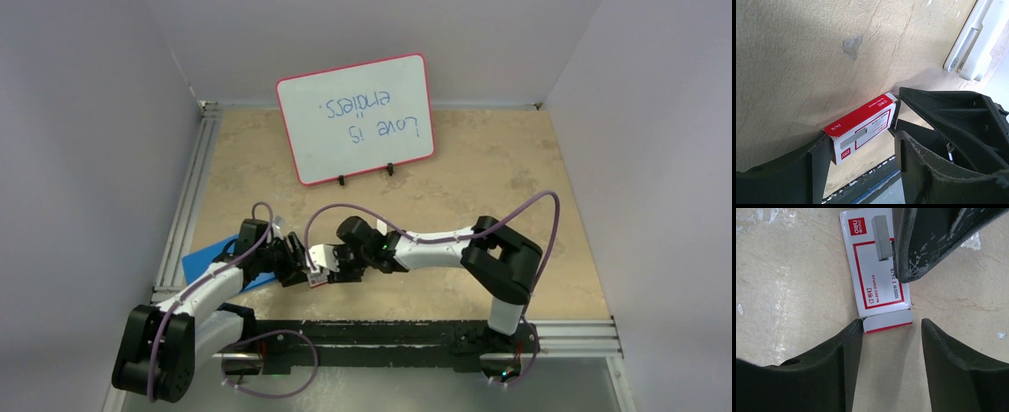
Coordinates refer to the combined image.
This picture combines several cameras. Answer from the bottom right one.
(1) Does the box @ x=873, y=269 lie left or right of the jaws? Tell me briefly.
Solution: Easy: left.
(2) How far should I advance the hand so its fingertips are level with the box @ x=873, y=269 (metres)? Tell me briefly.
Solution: About 0.022 m, forward only.
